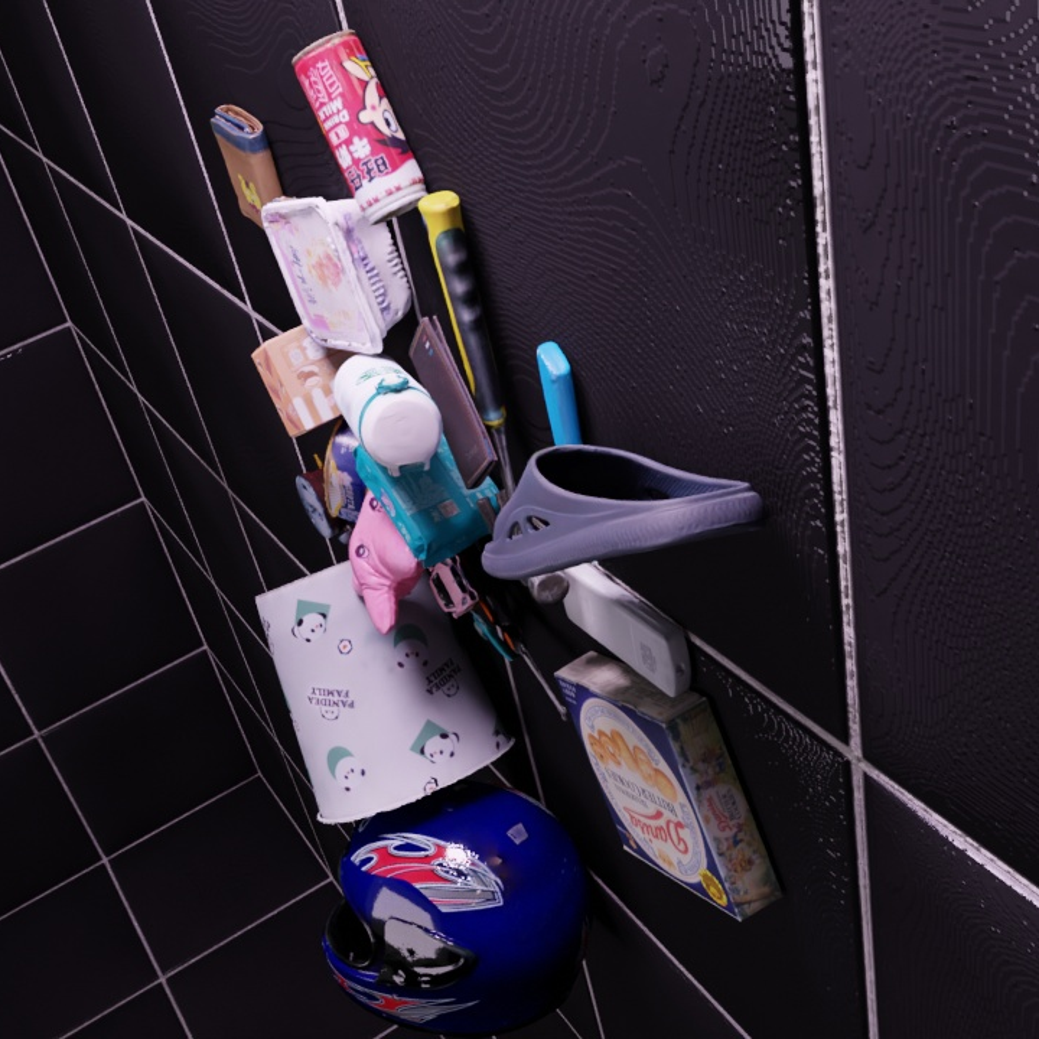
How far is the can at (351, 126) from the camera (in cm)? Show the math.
Edge pixels: (321, 38), (402, 213)
Actual size across the line of sight ≈ 14.4 cm
Size in the image = √((402 − 321)² + (213 − 38)²) = 193 px
Focal length ≈ 1320 px
Distance from the camera = focal length × actual size / size in the image = 1320 × 14.4 / 193 = 98.5 cm
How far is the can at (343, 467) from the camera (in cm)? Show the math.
Edge pixels: (335, 430), (352, 522)
Actual size across the line of sight ≈ 9.6 cm
Size in the image = √((352 − 335)² + (522 − 430)²) = 94 px
Distance from the camera = focal length × actual size / size in the image = 1320 × 9.6 / 94 = 134.8 cm
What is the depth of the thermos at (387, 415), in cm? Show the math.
Edge pixels: (338, 369), (433, 455)
Actual size across the line of sight ≈ 10.3 cm
Size in the image = √((433 − 338)² + (455 − 369)²) = 128 px
Distance from the camera = focal length × actual size / size in the image = 1320 × 10.3 / 128 = 106.2 cm
